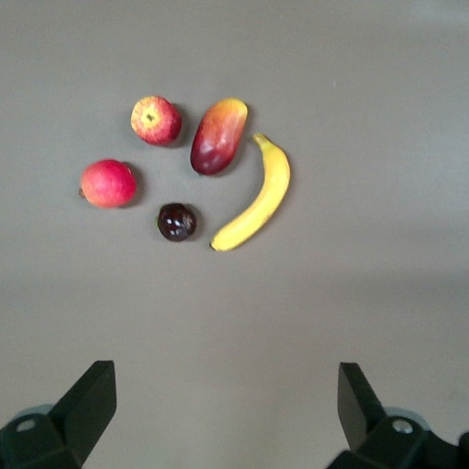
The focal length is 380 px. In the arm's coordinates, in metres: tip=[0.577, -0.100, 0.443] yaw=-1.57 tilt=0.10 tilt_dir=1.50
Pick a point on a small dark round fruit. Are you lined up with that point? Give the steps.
Small dark round fruit: at (176, 223)
Going straight down, the gripper lands at: (272, 254)
Error right in the image ≈ -0.141 m
Error up in the image ≈ 0.055 m
Image right, in the arm's axes = (cos(yaw), sin(yaw)) = (cos(-1.57), sin(-1.57)) = (0.001, -1.000)
Image up, in the arm's axes = (-sin(yaw), cos(yaw)) = (1.000, 0.001)
Move = error right × image right + error up × image up = -0.141 × (0.001, -1.000) + 0.055 × (1.000, 0.001) = (0.055, 0.141) m
Target = tip + move = (0.577, -0.100) + (0.055, 0.141) = (0.632, 0.041) m
Length of the move = √(0.055² + 0.141²) = 0.151 m
Lined up (within 0.02 m)? 0.151 ≥ 0.02, so no
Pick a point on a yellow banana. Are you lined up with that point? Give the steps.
Yellow banana: at (260, 199)
Going straight down, the gripper lands at: (272, 254)
Error right in the image ≈ -0.015 m
Error up in the image ≈ 0.087 m
Image right, in the arm's axes = (cos(yaw), sin(yaw)) = (cos(-1.57), sin(-1.57)) = (0.001, -1.000)
Image up, in the arm's axes = (-sin(yaw), cos(yaw)) = (1.000, 0.001)
Move = error right × image right + error up × image up = -0.015 × (0.001, -1.000) + 0.087 × (1.000, 0.001) = (0.087, 0.015) m
Target = tip + move = (0.577, -0.100) + (0.087, 0.015) = (0.664, -0.085) m
Length of the move = √(0.087² + 0.015²) = 0.088 m
Lined up (within 0.02 m)? 0.088 ≥ 0.02, so no
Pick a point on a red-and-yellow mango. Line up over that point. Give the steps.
Red-and-yellow mango: at (218, 135)
Going straight down, the gripper lands at: (272, 254)
Error right in the image ≈ -0.072 m
Error up in the image ≈ 0.180 m
Image right, in the arm's axes = (cos(yaw), sin(yaw)) = (cos(-1.57), sin(-1.57)) = (0.001, -1.000)
Image up, in the arm's axes = (-sin(yaw), cos(yaw)) = (1.000, 0.001)
Move = error right × image right + error up × image up = -0.072 × (0.001, -1.000) + 0.180 × (1.000, 0.001) = (0.180, 0.072) m
Target = tip + move = (0.577, -0.100) + (0.180, 0.072) = (0.757, -0.028) m
Length of the move = √(0.180² + 0.072²) = 0.194 m
Lined up already (within 0.02 m)? 0.194 ≥ 0.02, so no
